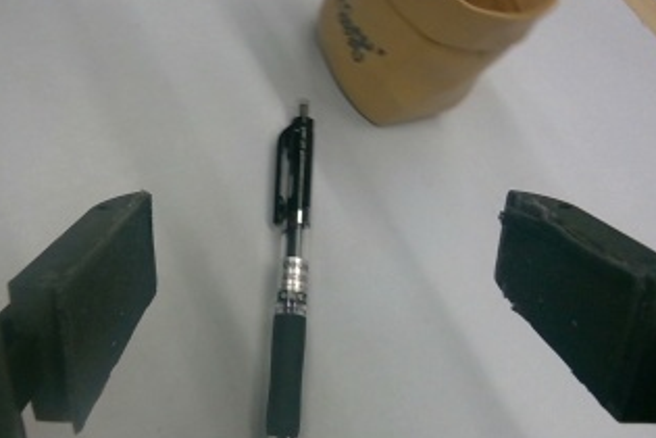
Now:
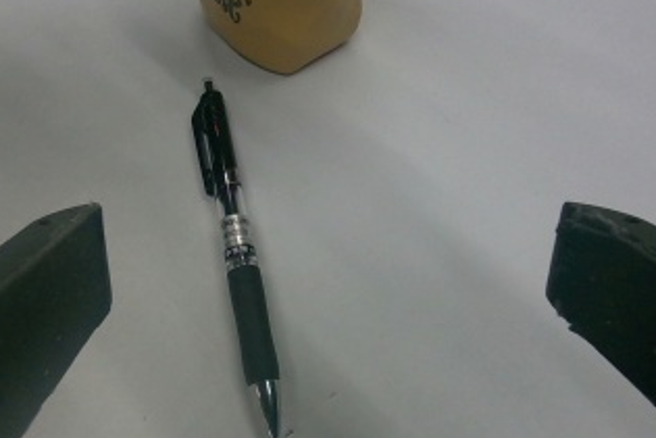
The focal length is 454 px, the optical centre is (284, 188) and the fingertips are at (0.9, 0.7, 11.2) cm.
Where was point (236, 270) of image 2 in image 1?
[285, 315]
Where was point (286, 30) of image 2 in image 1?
[399, 89]
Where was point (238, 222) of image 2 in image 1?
[299, 267]
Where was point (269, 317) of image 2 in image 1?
[302, 371]
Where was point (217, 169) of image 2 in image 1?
[292, 203]
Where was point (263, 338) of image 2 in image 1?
[294, 393]
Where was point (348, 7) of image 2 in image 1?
[459, 92]
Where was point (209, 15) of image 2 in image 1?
[324, 36]
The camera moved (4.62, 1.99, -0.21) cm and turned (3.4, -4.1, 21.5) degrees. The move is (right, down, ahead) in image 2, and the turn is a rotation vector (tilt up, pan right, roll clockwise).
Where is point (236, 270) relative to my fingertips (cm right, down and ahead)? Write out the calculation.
In image 1: (285, 315)
Lens distortion: small
With the camera's turn undone = (285, 315) rotated by (-3.4, 4.1, -21.5) degrees = (370, 329)
Parallax in x = 370 - 236 = 134 px
Pixels from centre = 370 - 284 = 86 px
Depth = (focal length · move right - pixels from centre · move ahead) / parallax = (454 · 4.62 - 86 · (-0.21)) / 134 = (2097.48 - (-18.06)) / 134 = 2115.54 / 134 = 15.8 cm
Right of the camera = (x - centre x) · depth / focal length = (236 - 284) · 15.8 / 454 = -1.7 cm
Down from the camera = (y - centre y) · depth / focal length = (270 - 188) · 15.8 / 454 = 2.9 cm
Offset = (right, down, depth) - fingertips = (-1.7, 2.9, 15.8) - (0.9, 0.7, 11.2) = (-2.6, 2.2, 4.6) cm
Between the fingers? no
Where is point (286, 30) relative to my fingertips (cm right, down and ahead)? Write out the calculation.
In image 1: (399, 89)
Lens distortion: small
With the camera's turn undone = (399, 89) rotated by (-3.4, 4.1, -21.5) degrees = (392, 74)
Parallax in x = 392 - 286 = 106 px
Pixels from centre = 392 - 284 = 108 px
Depth = (focal length · move right - pixels from centre · move ahead) / parallax = (454 · 4.62 - 108 · (-0.21)) / 106 = (2097.48 - (-22.68)) / 106 = 2120.16 / 106 = 20.0 cm
Right of the camera = (x - centre x) · depth / focal length = (286 - 284) · 20.0 / 454 = 0.1 cm
Down from the camera = (y - centre y) · depth / focal length = (30 - 188) · 20.0 / 454 = -7.0 cm
Offset = (right, down, depth) - fingertips = (0.1, -7.0, 20.0) - (0.9, 0.7, 11.2) = (-0.8, -7.7, 8.8) cm
Between the fingers? no
